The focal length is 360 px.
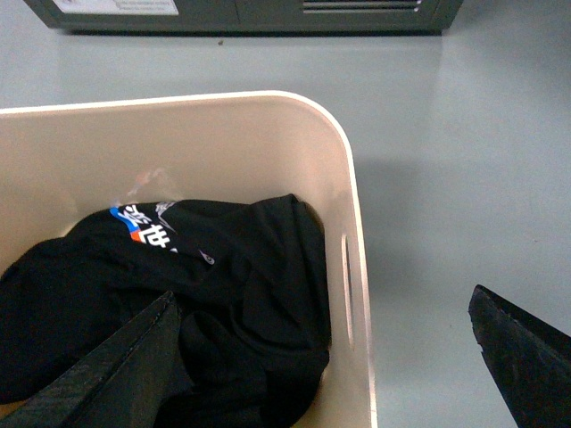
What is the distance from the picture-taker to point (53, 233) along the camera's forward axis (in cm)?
40.3

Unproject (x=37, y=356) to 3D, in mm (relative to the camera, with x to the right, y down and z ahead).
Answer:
(-242, 135, 343)

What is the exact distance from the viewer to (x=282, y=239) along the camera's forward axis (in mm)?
362

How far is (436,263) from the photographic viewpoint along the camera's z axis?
43.0cm

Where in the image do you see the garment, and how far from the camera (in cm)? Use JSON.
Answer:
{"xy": [223, 284], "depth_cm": 37.7}

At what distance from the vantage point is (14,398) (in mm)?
335

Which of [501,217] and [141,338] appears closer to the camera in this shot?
[141,338]

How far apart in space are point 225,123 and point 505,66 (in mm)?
446

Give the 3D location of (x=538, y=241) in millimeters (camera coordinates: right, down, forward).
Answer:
(311, 28, 432)

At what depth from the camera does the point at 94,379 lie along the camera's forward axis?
0.066 metres

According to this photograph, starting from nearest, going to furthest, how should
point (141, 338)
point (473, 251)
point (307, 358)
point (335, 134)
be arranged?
point (141, 338) → point (335, 134) → point (307, 358) → point (473, 251)

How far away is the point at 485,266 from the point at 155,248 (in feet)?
1.276

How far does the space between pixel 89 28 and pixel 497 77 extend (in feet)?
1.953

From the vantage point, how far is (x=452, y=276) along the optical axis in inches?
16.73

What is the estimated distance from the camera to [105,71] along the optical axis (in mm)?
530

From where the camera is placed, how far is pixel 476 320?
0.094m

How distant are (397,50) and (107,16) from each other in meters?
0.418

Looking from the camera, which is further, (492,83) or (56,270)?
(492,83)
